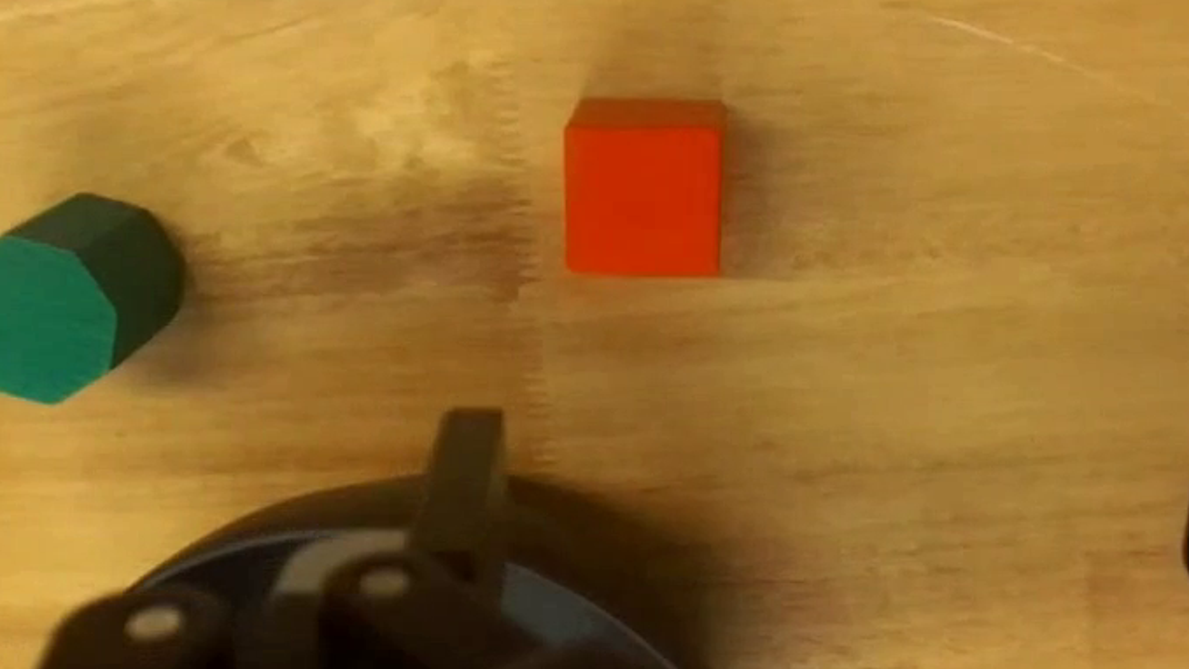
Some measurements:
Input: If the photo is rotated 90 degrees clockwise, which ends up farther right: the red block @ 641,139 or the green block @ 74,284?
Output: the red block
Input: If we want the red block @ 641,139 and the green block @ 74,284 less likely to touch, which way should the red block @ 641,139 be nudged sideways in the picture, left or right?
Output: right
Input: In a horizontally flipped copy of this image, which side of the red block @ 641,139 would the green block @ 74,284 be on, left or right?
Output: right
